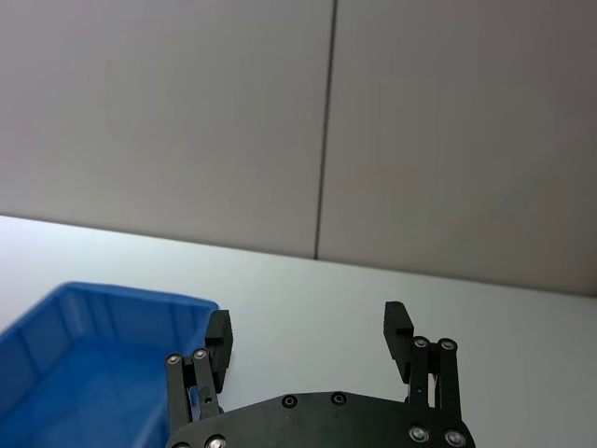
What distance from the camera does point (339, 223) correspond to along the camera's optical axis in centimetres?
56.6

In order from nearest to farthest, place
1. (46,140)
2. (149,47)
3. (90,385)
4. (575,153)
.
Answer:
(90,385) < (575,153) < (149,47) < (46,140)

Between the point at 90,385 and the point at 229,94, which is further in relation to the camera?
the point at 229,94

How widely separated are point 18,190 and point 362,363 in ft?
2.15

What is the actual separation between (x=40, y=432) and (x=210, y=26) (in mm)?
481

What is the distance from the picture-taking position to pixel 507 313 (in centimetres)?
49.6

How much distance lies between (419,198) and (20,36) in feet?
2.04

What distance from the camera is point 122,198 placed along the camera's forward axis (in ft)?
2.04

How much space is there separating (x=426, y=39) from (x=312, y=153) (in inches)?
7.85

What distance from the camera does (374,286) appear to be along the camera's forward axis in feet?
1.77

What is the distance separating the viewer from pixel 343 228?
568 millimetres

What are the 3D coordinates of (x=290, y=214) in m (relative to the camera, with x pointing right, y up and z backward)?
(-0.009, 0.016, -0.575)

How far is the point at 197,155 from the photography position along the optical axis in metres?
0.56

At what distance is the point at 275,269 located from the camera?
562mm

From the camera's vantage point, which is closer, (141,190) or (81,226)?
(141,190)

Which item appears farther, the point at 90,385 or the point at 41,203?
the point at 41,203

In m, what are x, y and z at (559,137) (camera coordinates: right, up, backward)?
(0.326, 0.108, -0.451)

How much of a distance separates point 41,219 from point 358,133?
59.5cm

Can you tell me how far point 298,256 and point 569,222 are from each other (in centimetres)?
38.7

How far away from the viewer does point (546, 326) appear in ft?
1.56

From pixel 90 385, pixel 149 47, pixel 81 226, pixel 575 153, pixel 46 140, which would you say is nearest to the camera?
pixel 90 385

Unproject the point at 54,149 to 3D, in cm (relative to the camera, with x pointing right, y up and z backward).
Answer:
(-40.0, 12.4, -60.4)

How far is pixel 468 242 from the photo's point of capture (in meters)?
0.54
